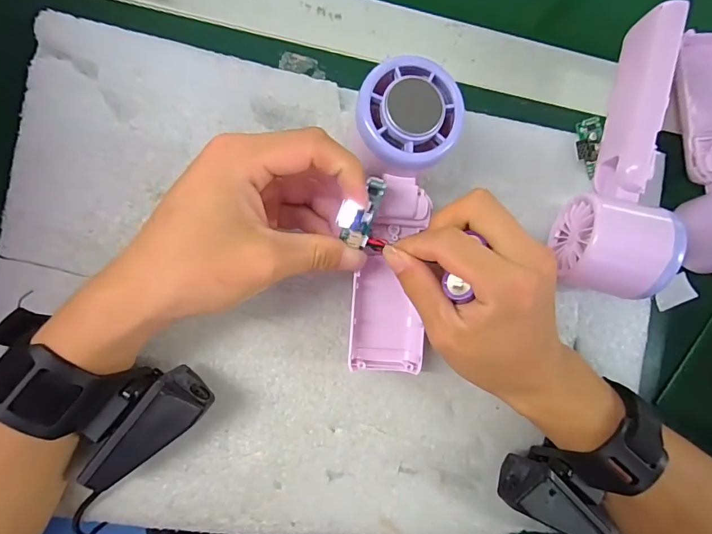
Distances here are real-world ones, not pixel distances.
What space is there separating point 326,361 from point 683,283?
0.265m

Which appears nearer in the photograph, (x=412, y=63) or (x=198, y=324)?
(x=412, y=63)

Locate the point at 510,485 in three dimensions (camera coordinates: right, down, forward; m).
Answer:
(0.091, 0.129, 0.234)

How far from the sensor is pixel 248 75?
0.875 ft

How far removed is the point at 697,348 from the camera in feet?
0.978

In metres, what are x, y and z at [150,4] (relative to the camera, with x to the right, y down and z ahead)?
(-0.126, -0.160, 0.278)

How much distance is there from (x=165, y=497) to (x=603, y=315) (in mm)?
301

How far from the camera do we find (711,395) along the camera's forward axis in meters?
0.295

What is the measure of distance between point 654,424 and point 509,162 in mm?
182

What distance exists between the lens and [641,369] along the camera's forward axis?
28.3 centimetres

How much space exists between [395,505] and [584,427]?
122 millimetres

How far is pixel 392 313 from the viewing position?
24.8 centimetres

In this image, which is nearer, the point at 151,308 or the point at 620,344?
the point at 151,308

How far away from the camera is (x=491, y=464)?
0.262 metres

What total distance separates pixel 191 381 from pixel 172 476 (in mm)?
69

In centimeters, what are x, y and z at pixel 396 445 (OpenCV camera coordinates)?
(2.6, 11.4, 25.6)

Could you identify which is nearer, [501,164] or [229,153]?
[229,153]

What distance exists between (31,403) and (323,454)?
0.150 m

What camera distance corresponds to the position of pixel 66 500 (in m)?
0.229

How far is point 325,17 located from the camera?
0.954ft

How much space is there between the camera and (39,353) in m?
0.180

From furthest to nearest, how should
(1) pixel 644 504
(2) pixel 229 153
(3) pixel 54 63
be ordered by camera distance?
1. (3) pixel 54 63
2. (1) pixel 644 504
3. (2) pixel 229 153

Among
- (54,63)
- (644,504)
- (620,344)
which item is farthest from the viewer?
(620,344)
